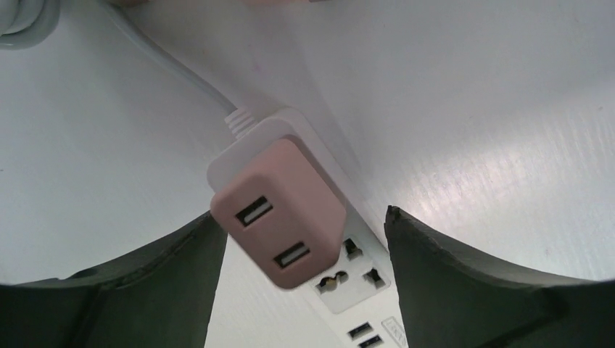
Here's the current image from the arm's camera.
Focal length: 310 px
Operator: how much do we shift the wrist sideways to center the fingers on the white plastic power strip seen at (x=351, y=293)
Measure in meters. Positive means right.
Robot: +0.022
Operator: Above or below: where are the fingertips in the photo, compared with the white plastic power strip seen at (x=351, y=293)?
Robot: above
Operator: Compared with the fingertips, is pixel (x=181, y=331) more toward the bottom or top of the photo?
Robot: bottom
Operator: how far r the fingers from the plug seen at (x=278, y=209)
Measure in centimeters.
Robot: 5.7
